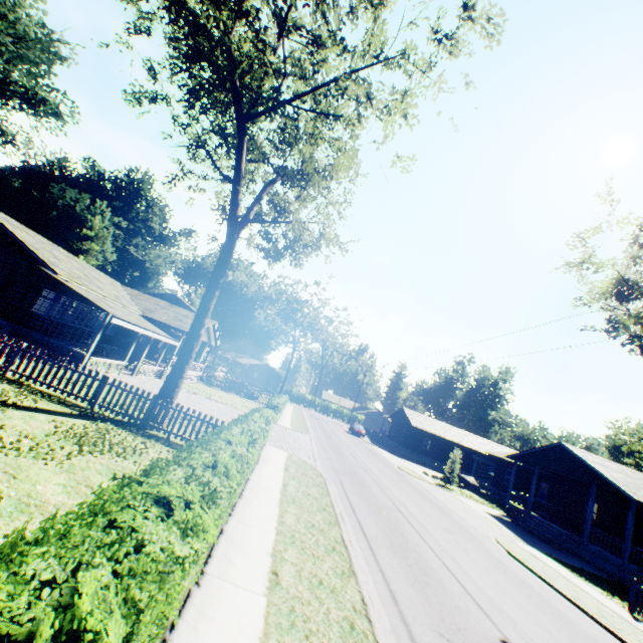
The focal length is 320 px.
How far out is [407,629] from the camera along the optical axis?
609 centimetres

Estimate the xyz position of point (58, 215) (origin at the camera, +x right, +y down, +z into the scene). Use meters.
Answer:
(-37.62, -15.18, 46.03)

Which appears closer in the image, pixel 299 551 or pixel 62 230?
pixel 299 551

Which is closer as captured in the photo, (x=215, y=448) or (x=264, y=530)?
(x=215, y=448)

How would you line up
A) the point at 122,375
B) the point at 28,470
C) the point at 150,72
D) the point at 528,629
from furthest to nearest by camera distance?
the point at 122,375 → the point at 150,72 → the point at 528,629 → the point at 28,470

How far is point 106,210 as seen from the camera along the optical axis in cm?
5034

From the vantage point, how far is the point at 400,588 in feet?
24.8

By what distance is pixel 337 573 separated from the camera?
22.6 ft

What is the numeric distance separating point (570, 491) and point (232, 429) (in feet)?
106

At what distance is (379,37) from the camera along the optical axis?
1049 cm

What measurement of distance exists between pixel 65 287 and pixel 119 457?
44.4ft

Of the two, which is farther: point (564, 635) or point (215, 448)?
point (564, 635)

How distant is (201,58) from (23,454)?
15.5m

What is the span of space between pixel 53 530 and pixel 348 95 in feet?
42.5

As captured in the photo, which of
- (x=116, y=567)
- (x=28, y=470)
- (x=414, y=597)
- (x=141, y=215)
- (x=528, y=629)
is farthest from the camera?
(x=141, y=215)

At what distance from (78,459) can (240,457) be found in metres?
4.46

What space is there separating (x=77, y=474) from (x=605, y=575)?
2628 centimetres

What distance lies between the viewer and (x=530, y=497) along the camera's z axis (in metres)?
25.1

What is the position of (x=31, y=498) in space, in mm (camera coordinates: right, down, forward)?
(-5068, 3100, 5621)

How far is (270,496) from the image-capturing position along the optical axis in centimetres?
984

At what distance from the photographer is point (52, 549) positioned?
2.31 meters

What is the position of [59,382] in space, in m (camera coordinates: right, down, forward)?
(-9.85, 2.29, 12.09)

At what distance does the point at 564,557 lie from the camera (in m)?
18.6
